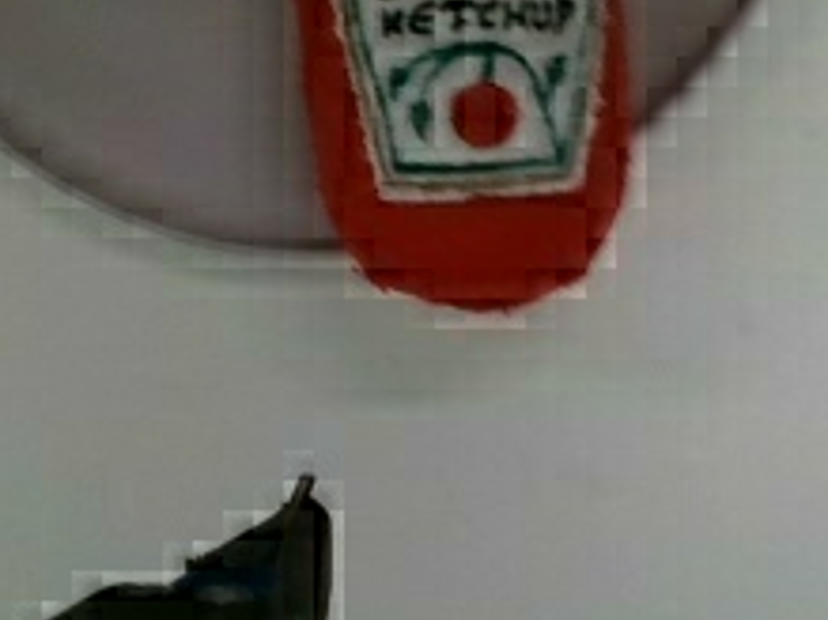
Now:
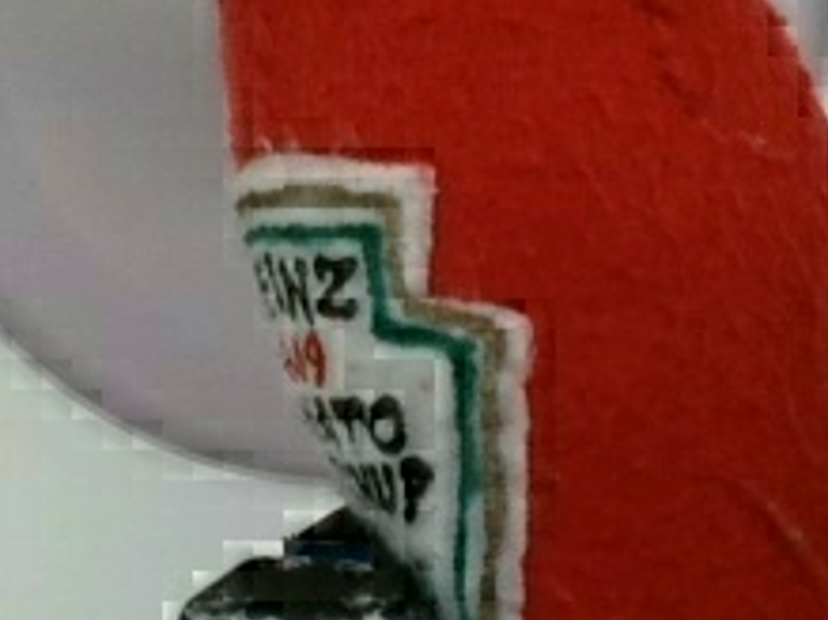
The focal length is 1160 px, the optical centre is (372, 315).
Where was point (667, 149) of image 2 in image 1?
out of view
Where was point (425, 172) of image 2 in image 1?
out of view
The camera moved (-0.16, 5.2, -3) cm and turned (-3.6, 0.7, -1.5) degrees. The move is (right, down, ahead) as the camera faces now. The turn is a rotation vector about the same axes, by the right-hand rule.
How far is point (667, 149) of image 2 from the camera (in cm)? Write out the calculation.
Match in image 1: out of view, so can't triangulate
Estimated depth ≈ 11.5 cm
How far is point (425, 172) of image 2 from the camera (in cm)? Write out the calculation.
Match in image 1: out of view, so can't triangulate
Estimated depth ≈ 11.6 cm
